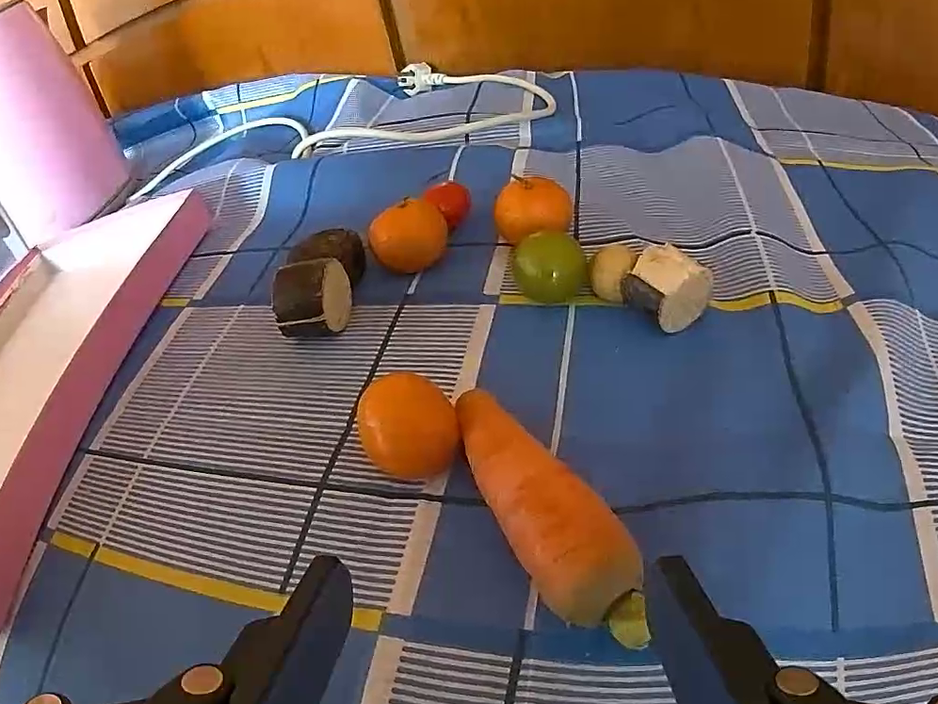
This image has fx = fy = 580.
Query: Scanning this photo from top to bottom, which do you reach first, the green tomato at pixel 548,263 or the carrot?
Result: the green tomato
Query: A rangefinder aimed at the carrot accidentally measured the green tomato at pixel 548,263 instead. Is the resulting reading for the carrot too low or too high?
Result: too high
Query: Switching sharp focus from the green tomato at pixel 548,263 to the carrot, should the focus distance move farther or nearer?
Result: nearer
